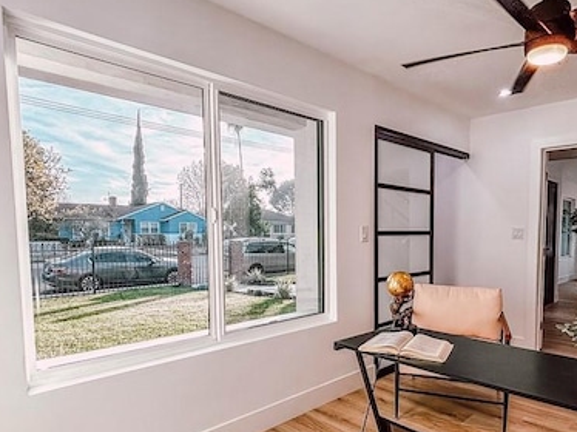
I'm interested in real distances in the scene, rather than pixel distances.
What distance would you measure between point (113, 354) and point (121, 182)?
87cm

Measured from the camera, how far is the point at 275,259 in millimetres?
2975

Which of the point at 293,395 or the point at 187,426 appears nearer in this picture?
the point at 187,426

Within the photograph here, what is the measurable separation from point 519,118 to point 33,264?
420 cm

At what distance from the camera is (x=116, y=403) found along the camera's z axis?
2.09 metres

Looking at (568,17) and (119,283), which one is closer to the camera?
(568,17)

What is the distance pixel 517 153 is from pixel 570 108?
0.59 meters

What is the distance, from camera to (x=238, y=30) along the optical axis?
2.68m

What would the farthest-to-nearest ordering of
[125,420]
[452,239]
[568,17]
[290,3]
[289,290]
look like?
[452,239], [289,290], [290,3], [125,420], [568,17]

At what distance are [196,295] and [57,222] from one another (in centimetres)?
79

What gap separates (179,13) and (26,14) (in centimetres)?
71

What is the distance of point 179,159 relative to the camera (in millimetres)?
2537

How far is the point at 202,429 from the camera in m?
2.36

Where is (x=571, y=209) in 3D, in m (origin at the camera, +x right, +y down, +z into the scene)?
(6.62, -0.17, 9.19)

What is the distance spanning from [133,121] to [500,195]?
11.4ft

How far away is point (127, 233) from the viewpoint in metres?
2.37

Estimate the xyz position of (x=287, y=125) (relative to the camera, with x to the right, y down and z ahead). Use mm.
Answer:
(21, -612, 3087)

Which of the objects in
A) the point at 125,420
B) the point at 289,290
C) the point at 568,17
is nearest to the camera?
the point at 568,17

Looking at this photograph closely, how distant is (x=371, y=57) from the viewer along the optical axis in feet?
10.3

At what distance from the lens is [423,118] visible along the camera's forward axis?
13.0ft

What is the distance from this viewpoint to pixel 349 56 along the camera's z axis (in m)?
3.13

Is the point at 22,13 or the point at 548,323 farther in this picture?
the point at 548,323

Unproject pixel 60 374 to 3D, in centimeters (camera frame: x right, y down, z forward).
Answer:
(-103, 74, 206)
